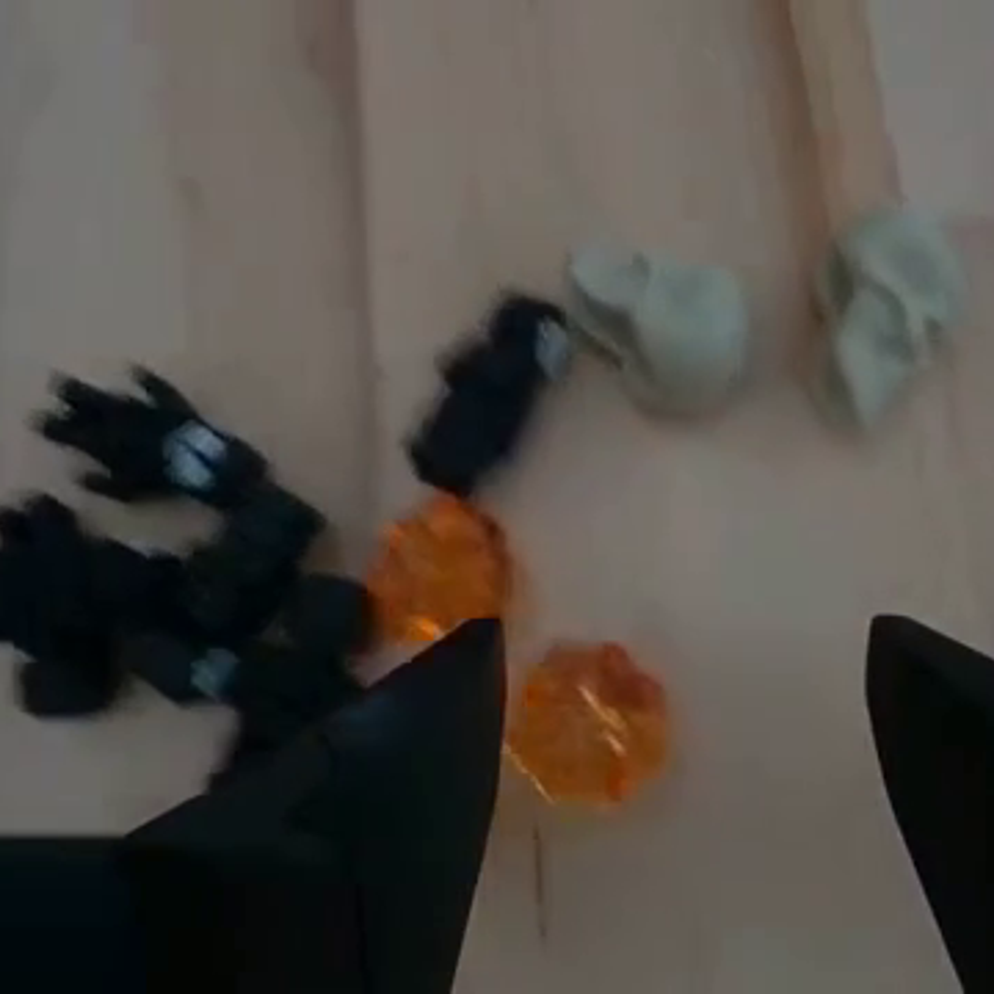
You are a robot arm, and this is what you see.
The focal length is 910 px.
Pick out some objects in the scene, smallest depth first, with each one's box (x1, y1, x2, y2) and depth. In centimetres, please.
orange translucent gem: [505, 643, 668, 809]; 12.9 cm
black toy figure: [121, 574, 373, 781]; 13.0 cm
black toy figure: [179, 483, 326, 646]; 13.0 cm
orange translucent gem: [367, 494, 514, 643]; 13.1 cm
beige rubber piece: [569, 246, 751, 417]; 13.3 cm
beige rubber piece: [809, 210, 966, 431]; 13.5 cm
black toy figure: [409, 295, 572, 500]; 13.6 cm
black toy figure: [36, 367, 268, 511]; 13.8 cm

